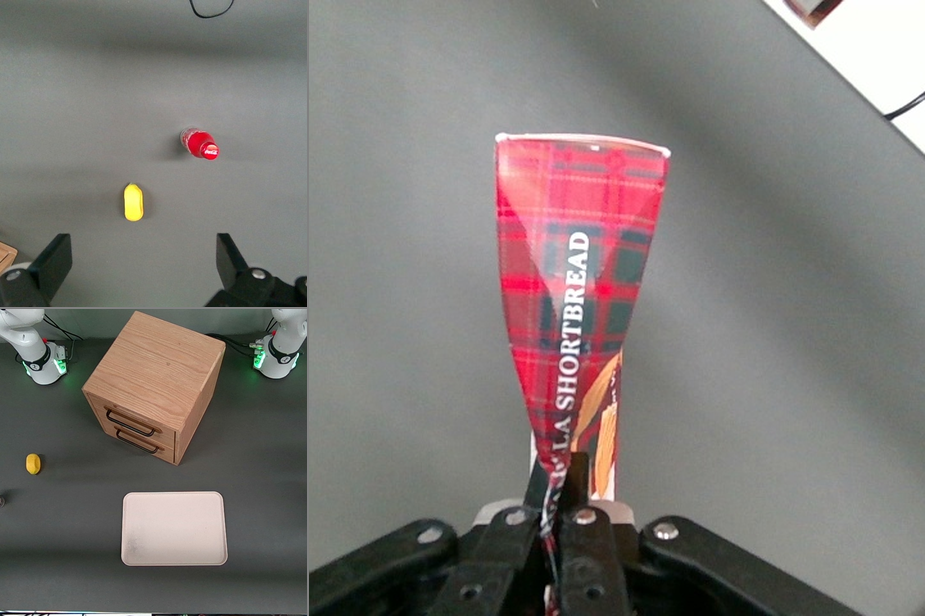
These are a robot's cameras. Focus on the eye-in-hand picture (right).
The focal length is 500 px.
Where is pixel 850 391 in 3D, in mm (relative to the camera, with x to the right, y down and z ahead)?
(222, 79, 479)

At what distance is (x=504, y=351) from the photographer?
46.4cm

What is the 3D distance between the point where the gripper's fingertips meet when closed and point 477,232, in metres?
0.328

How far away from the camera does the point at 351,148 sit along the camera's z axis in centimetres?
43.3

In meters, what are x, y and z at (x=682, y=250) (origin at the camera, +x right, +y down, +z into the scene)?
(0.059, -0.052, 0.455)

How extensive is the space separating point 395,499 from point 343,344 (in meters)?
0.164

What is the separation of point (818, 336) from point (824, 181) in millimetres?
141

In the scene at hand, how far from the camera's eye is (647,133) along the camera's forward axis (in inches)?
17.28

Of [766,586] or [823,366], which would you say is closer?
[766,586]

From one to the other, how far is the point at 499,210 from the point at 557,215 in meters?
0.015

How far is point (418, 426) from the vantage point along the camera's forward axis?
0.472 metres

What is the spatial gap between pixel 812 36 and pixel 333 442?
57.4cm

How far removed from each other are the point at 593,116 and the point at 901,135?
27.0 centimetres

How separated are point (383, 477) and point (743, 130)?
18.63 inches

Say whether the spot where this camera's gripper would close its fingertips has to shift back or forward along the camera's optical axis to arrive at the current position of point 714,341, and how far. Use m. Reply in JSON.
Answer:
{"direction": "forward", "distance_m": 0.306}

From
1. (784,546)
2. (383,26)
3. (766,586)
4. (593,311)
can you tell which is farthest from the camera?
(784,546)

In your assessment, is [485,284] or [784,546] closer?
[485,284]

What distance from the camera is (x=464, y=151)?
0.436 metres

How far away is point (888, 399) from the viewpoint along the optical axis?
18.97 inches

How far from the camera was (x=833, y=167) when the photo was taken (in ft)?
1.471

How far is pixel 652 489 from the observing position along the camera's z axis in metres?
0.489

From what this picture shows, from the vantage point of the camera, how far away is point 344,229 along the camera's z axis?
1.452ft

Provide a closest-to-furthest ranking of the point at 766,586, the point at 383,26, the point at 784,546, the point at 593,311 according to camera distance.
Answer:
the point at 766,586
the point at 593,311
the point at 383,26
the point at 784,546

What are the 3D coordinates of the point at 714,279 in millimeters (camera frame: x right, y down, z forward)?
(88, -26, 459)

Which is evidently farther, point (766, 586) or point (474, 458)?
point (474, 458)

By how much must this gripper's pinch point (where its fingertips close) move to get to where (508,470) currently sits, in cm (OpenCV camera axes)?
(-8.7, 10.5, 32.0)

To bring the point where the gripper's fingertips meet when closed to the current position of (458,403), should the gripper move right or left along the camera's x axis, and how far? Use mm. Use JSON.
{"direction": "left", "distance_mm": 133}
